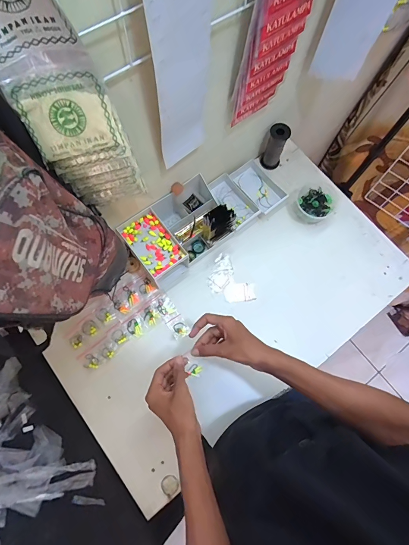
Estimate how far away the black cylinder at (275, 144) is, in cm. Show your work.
Edges: (283, 123), (265, 169)
Physical size ≈ 12.5 cm
Apparent size = √((283 - 265)² + (169 - 123)²) = 49 px
Focal length ≈ 320 px
Distance from the camera = focal length × physical size / apparent size = 320 × 12.5 / 49 = 81.6 cm
